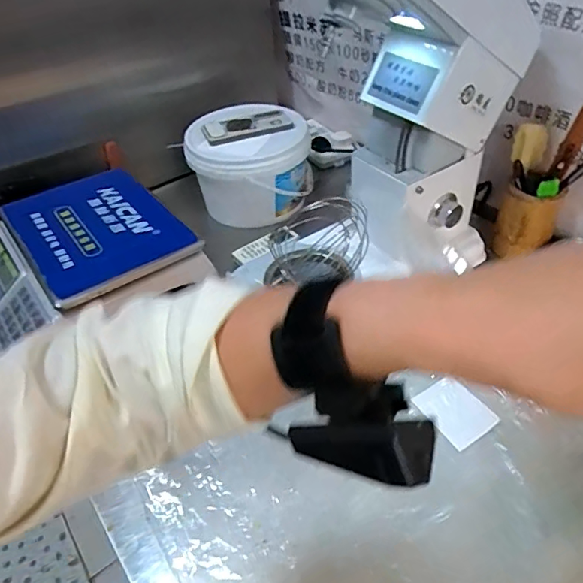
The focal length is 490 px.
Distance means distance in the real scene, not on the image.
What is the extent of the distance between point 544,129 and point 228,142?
0.519 meters

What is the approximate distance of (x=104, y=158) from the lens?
1.079 meters

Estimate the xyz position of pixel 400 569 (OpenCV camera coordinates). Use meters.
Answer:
(0.112, 0.284, 0.507)

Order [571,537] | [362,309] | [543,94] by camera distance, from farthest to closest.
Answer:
[543,94] → [571,537] → [362,309]

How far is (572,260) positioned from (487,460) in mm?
461

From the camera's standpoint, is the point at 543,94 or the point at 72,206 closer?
the point at 543,94

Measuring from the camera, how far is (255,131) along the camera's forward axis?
0.900 m

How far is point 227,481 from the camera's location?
58.9 centimetres

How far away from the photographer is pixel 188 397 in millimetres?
244

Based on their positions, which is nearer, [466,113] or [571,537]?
[571,537]

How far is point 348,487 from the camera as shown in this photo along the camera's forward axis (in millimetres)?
566

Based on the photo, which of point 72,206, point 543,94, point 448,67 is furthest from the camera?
point 72,206

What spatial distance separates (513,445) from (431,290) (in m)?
0.480

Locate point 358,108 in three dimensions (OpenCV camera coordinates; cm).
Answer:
(15.5, -42.2, 113.4)

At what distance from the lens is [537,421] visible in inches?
23.99

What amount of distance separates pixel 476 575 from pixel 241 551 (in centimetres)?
24.2

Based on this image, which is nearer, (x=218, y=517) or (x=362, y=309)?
(x=362, y=309)

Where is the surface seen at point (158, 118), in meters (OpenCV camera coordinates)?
(-0.336, -0.438, 1.248)

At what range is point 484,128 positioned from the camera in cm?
70.8

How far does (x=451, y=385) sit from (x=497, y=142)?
44.1 cm

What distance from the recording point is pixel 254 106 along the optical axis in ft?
3.168

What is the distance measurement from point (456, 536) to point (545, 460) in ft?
0.483

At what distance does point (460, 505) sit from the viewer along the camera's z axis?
1.812ft
